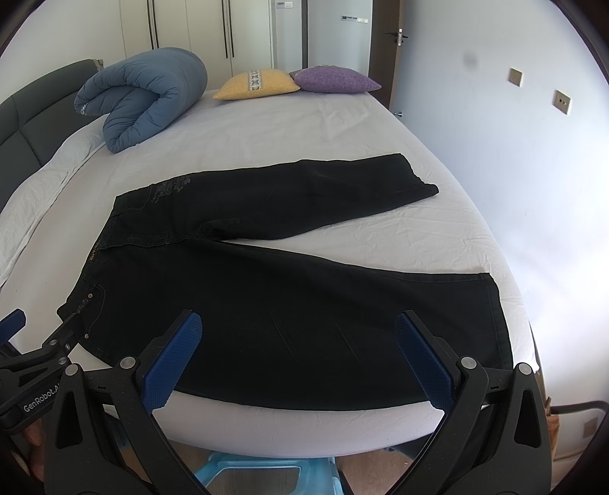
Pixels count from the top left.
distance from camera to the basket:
not visible
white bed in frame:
yes
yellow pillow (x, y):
(257, 83)
